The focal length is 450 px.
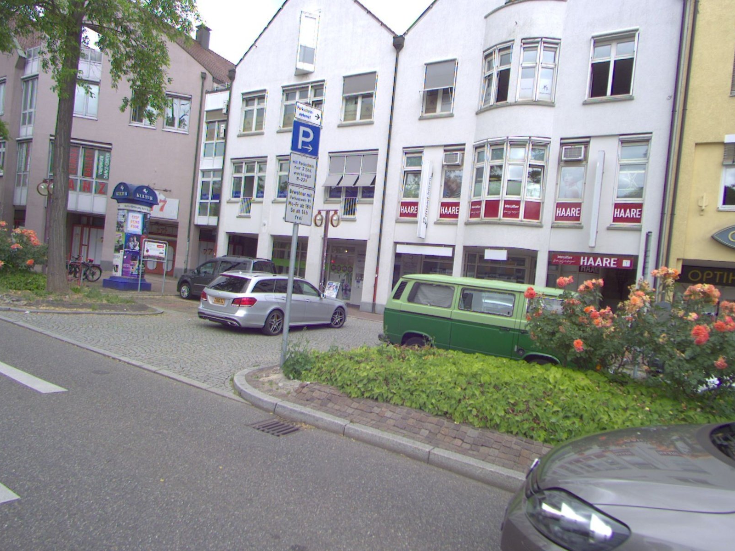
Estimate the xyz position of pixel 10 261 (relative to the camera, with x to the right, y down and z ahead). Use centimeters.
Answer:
(-1031, -39, 1312)

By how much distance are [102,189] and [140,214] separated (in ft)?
36.3

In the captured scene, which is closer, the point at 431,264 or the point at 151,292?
the point at 151,292

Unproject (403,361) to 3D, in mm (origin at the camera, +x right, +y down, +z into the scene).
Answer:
(514, 1198, 6514)

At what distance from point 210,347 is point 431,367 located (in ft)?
15.9

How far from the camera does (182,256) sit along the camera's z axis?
1086 inches

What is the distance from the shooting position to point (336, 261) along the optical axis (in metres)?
29.8

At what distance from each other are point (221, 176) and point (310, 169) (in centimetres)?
2410

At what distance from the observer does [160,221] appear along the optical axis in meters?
28.0

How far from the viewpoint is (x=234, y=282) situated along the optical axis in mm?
12163

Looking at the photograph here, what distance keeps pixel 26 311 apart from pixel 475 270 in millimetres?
16002

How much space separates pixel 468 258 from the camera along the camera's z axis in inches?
806

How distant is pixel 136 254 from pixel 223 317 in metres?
9.81

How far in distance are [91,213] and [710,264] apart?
30.1 m

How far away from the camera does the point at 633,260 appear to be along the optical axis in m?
14.9

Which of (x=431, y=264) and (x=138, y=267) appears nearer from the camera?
(x=138, y=267)

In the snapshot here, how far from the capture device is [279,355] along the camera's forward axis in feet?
29.0

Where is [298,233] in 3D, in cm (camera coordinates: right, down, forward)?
(-332, -198, 2206)

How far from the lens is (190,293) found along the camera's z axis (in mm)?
17562

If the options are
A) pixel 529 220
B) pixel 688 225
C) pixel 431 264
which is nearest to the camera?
pixel 688 225

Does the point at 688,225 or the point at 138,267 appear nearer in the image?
the point at 688,225

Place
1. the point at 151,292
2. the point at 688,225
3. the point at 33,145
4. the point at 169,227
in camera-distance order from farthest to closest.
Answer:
the point at 169,227 > the point at 33,145 > the point at 151,292 > the point at 688,225

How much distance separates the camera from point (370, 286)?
1974cm
